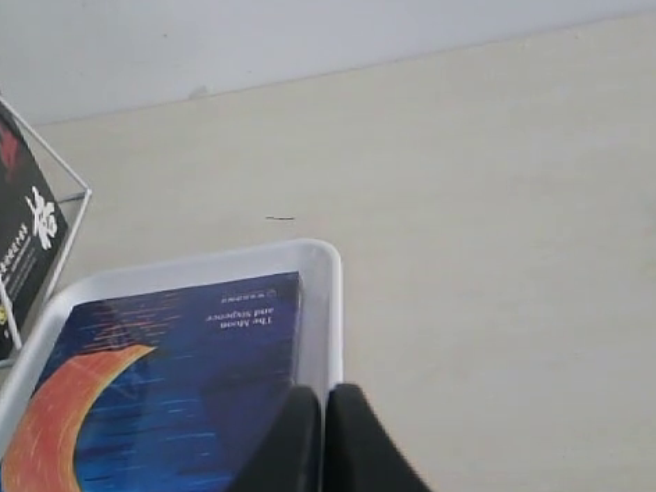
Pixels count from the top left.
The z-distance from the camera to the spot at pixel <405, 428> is 316 millimetres.
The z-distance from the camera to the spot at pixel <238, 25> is 638 millimetres.
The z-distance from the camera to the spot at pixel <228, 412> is 339 millimetres.
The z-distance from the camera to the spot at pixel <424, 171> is 484 millimetres.
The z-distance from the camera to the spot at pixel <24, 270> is 460 millimetres.
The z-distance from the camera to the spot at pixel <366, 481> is 85 millimetres.
